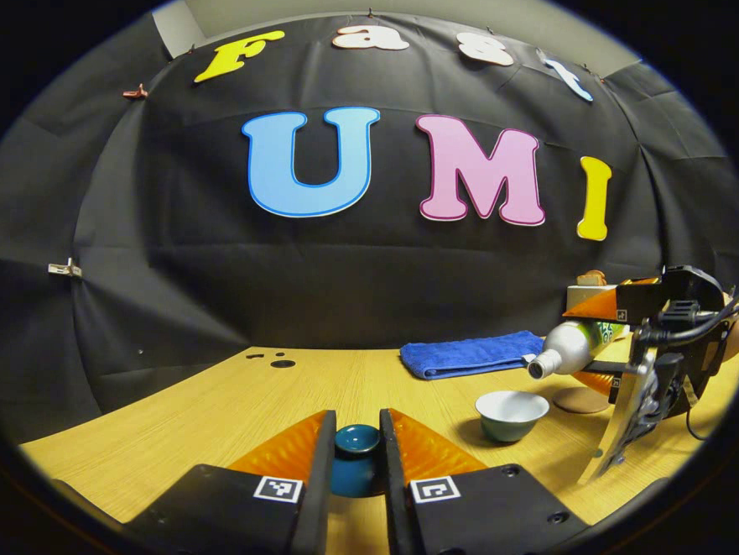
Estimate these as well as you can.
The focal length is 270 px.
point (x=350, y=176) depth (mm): 556
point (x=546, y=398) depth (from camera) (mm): 286
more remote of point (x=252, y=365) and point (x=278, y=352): point (x=278, y=352)
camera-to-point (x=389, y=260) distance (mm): 603
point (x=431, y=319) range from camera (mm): 630
